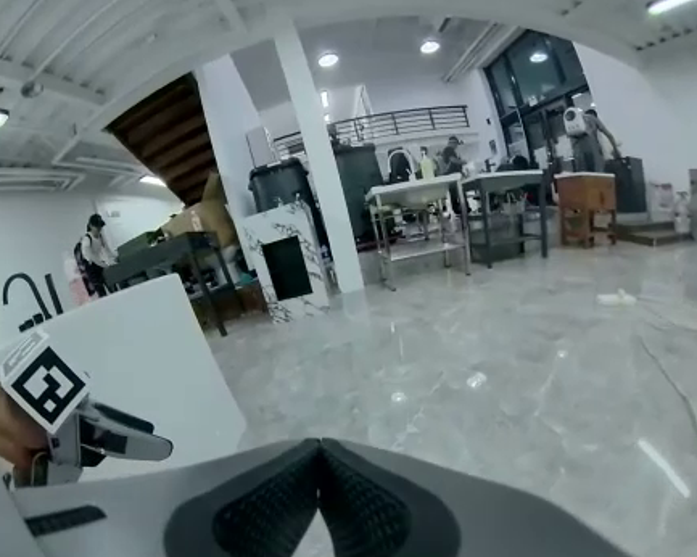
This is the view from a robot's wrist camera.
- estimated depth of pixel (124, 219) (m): 3.42
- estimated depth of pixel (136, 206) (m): 3.76
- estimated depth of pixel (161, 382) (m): 0.42
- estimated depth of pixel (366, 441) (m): 0.58
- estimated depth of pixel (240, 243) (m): 2.30
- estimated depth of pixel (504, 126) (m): 5.94
